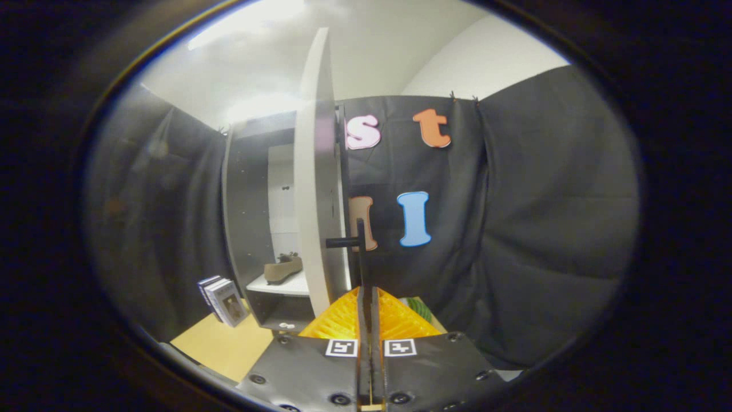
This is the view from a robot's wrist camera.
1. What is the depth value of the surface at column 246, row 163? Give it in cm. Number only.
51.6
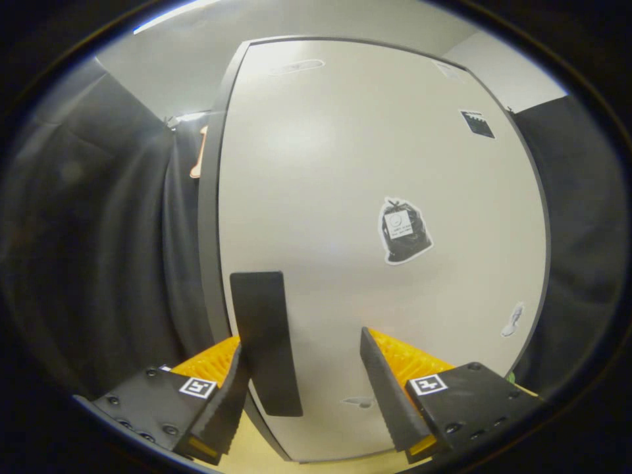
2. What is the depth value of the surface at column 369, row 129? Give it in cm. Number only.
15.2
